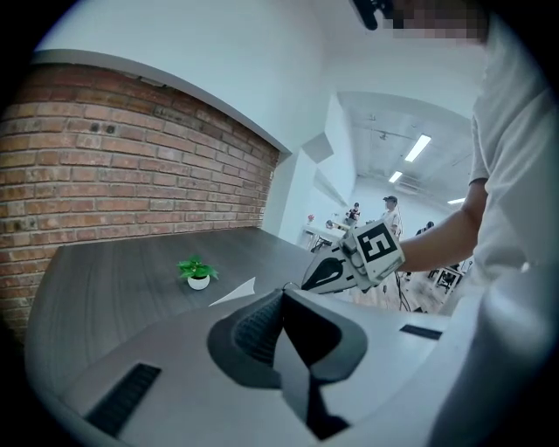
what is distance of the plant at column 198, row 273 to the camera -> It's 30.6 cm away.
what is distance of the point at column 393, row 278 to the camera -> It's 237.0 cm away.
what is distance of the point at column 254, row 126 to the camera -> It's 63.4 cm away.
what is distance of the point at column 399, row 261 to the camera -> It's 15.4 cm away.
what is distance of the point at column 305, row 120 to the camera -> It's 87.1 cm away.
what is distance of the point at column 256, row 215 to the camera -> It's 105.9 cm away.
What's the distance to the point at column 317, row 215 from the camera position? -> I'd say 243.2 cm.
